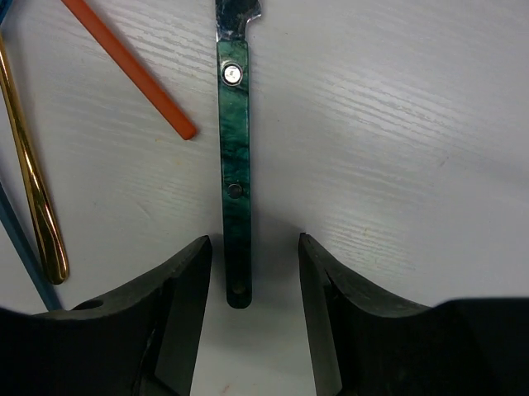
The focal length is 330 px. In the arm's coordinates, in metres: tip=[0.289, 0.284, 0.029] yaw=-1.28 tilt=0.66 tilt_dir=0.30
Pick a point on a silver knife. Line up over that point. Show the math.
Silver knife: pixel (235, 181)
Where the gripper would land: (254, 242)
Offset right in the picture ≈ -0.007 m
Offset up in the picture ≈ 0.029 m
Picture right, in the arm's axes = (cos(yaw), sin(yaw)) = (cos(-1.28), sin(-1.28)) = (0.287, -0.958)
Picture up, in the arm's axes = (-sin(yaw), cos(yaw)) = (0.958, 0.287)
Move = offset right * picture right + offset up * picture up = -0.007 * (0.287, -0.958) + 0.029 * (0.958, 0.287) = (0.026, 0.015) m
Goal = tip + move = (0.289, 0.284) + (0.026, 0.015) = (0.315, 0.299) m
Distance to move = sqrt(0.026^2 + 0.015^2) = 0.030 m
Already lined up (within 0.02 m)? 0.030 >= 0.02, so no
